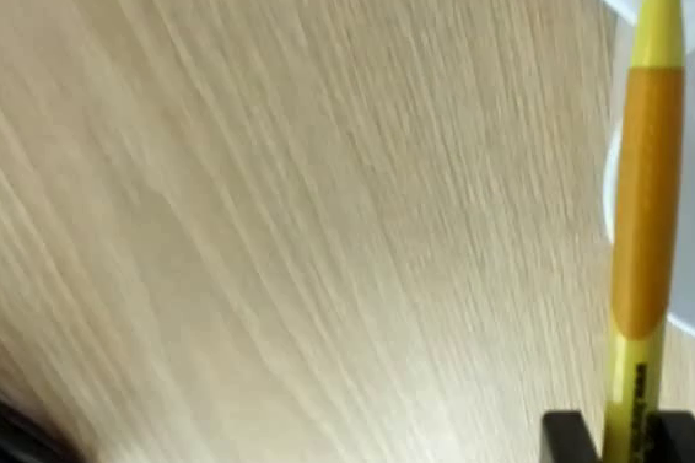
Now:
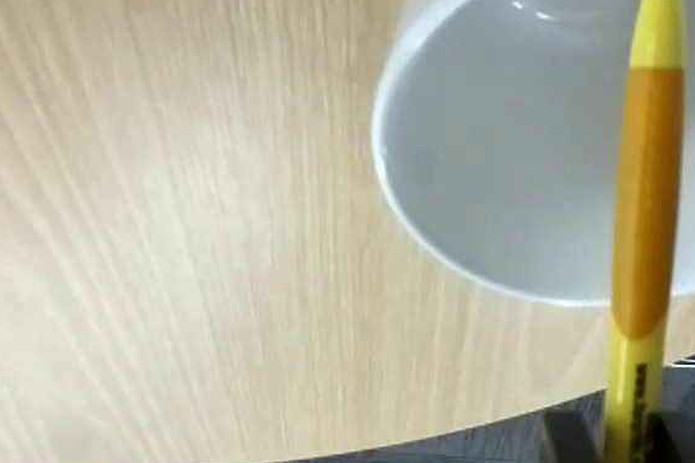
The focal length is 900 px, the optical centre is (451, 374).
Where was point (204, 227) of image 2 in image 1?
[463, 401]
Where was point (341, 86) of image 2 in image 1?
[565, 241]
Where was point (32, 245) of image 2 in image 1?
[322, 448]
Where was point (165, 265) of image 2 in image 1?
[433, 446]
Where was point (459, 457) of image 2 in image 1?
out of view
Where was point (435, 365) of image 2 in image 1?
out of view
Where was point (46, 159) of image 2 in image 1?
[327, 366]
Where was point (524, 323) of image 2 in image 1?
out of view
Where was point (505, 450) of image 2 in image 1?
out of view
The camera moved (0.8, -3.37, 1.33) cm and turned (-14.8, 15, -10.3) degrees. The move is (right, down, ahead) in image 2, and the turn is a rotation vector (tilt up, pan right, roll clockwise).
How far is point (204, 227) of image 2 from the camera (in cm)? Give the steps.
Same point in image 1: (463, 401)
Lens distortion: small
With the camera's turn undone = (463, 401) rotated by (14.8, -15, 10.3) degrees = (236, 141)
Parallax in y = 141 − 227 = -86 px
Pixels from centre = 141 − 374 = -233 px
Depth = (focal length × move down − pixels from centre × move ahead) / parallax = (900 × (-3.37) − (-233) × 1.33) / (-86) = (-3033 − (-309.89)) / (-86) = -2723.11 / (-86) = 31.7 cm
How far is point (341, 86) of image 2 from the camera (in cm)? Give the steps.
Same point in image 1: (565, 241)
Lens distortion: small
With the camera's turn undone = (565, 241) rotated by (14.8, -15, 10.3) degrees = (373, -8)
Parallax in y = -8 − 86 = -94 px
Pixels from centre = -8 − 374 = -382 px
Depth = (focal length × move down − pixels from centre × move ahead) / parallax = (900 × (-3.37) − (-382) × 1.33) / (-94) = (-3033 − (-508.06)) / (-94) = -2524.94 / (-94) = 26.9 cm
